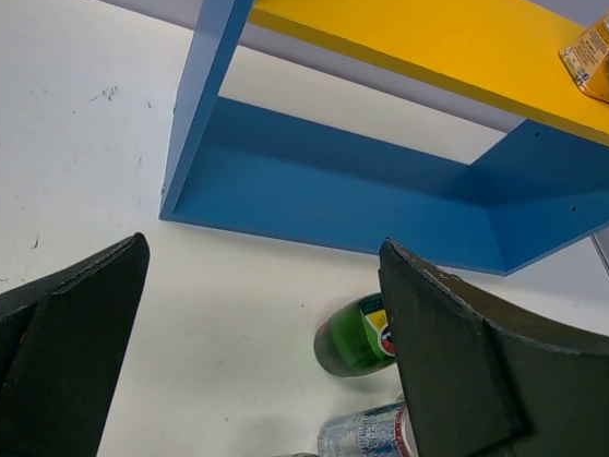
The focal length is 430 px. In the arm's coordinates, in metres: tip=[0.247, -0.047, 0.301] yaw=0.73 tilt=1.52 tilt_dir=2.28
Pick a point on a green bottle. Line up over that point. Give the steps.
Green bottle: pixel (354, 347)
Spot straight below the gripper: (140, 400)
Offset right in the image ~ 0.171 m
Offset up in the image ~ 0.048 m
Image right, in the arm's axes = (cos(yaw), sin(yaw)) = (cos(0.73), sin(0.73)) = (0.745, 0.667)
Image up, in the arm's axes = (-sin(yaw), cos(yaw)) = (-0.667, 0.745)
Move = offset right * image right + offset up * image up = 0.171 * (0.745, 0.667) + 0.048 * (-0.667, 0.745) = (0.095, 0.150) m
New position = tip + move = (0.247, -0.047) + (0.095, 0.150) = (0.342, 0.103) m
Length of the move = sqrt(0.095**2 + 0.150**2) = 0.178 m
Already lined up (within 0.02 m)? 0.178 >= 0.02, so no
